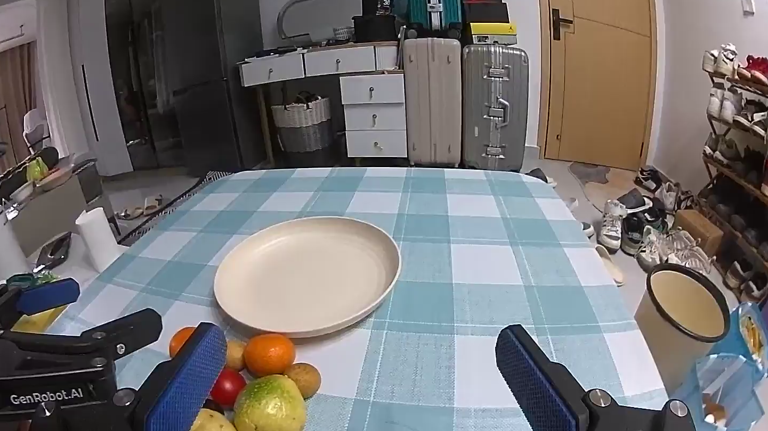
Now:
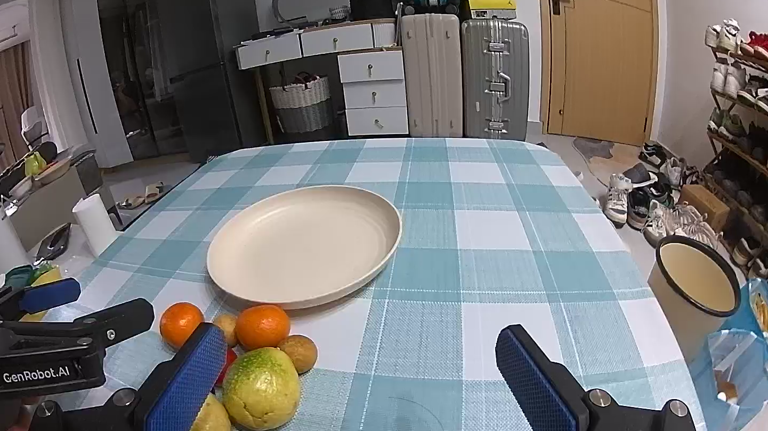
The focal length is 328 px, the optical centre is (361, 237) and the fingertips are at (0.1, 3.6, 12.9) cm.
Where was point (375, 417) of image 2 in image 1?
out of view
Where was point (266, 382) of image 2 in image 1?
[276, 407]
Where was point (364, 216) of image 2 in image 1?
[365, 248]
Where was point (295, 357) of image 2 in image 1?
[301, 383]
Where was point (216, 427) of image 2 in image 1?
out of view
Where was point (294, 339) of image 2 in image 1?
[299, 366]
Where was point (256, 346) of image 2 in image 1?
[264, 373]
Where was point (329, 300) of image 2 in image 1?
[331, 331]
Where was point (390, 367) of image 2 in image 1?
[388, 394]
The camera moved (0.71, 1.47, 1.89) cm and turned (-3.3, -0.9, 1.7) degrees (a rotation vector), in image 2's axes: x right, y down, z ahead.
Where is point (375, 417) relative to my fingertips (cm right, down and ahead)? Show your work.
Match in image 1: out of view, so can't triangulate
Depth by eye ≈ 19.1 cm
Right of the camera ≈ 0.9 cm
Down from the camera ≈ 11.7 cm
Offset = (right, down, depth) - fingertips = (0.9, 11.7, 19.1) - (0.1, 3.6, 12.9) = (0.8, 8.1, 6.2) cm
Would closing now pinch that exact spot? no
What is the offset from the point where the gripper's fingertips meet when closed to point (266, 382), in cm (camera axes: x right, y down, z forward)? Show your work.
Match in image 1: (276, 407)
Lens distortion: large, but it has little effect on this depth
Without the rotation = (276, 407) rotated by (3.3, 0.9, -1.7) degrees = (288, 385)
Parallax in x = 288 - 266 = 22 px
Pixels from centre = 288 - 361 = -73 px
Depth = (focal length * move right - pixels from centre * move ahead) / parallax = (328 * 0.71 - (-73) * 1.89) / 22 = (232.88 - (-137.97)) / 22 = 370.85 / 22 = 16.9 cm
Right of the camera ≈ -5.4 cm
Down from the camera ≈ 8.3 cm
Offset = (right, down, depth) - fingertips = (-5.4, 8.3, 16.9) - (0.1, 3.6, 12.9) = (-5.5, 4.7, 4.0) cm
Would closing now pinch that exact spot? no
